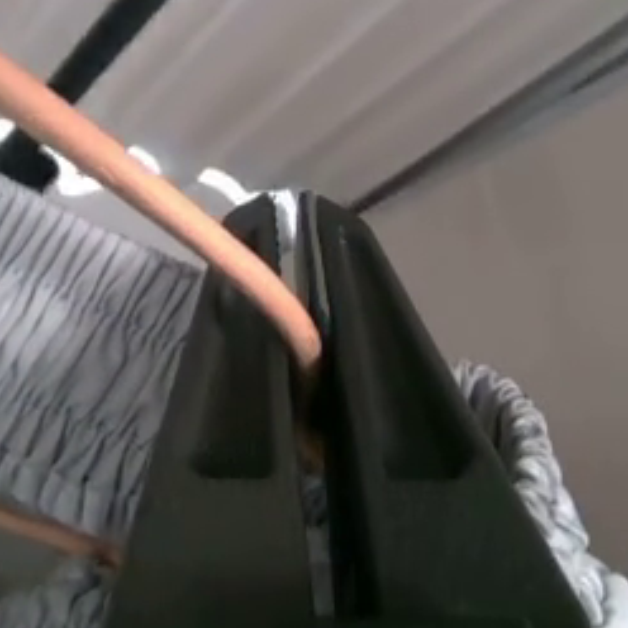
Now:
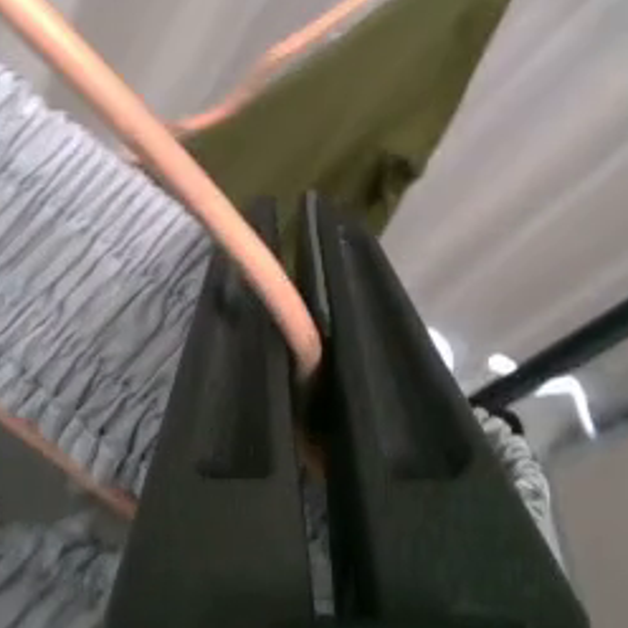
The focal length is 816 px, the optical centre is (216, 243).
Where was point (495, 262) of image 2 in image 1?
[174, 72]
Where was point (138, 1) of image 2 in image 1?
out of view
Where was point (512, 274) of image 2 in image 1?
[194, 87]
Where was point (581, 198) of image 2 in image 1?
out of view
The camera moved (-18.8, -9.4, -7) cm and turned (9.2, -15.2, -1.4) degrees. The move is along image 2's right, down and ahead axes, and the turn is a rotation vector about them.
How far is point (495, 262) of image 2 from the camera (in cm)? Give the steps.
Match in image 1: (174, 72)
Lens distortion: small
Without the rotation = (174, 72) rotated by (-9.2, 15.2, 1.4) degrees = (395, 206)
Disparity in x = 395 - 495 = -100 px
Pixels from centre = 395 - 216 = 179 px
Depth = (focal length · move right - pixels from centre · move ahead) / disparity = (816 · (-18.8) - 179 · (-7)) / (-100) = (-15340.8 - (-1253)) / (-100) = -14087.8 / (-100) = 140.9 cm
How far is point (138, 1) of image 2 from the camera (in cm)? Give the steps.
Match in image 1: out of view, so can't triangulate
Depth ≈ 103.2 cm
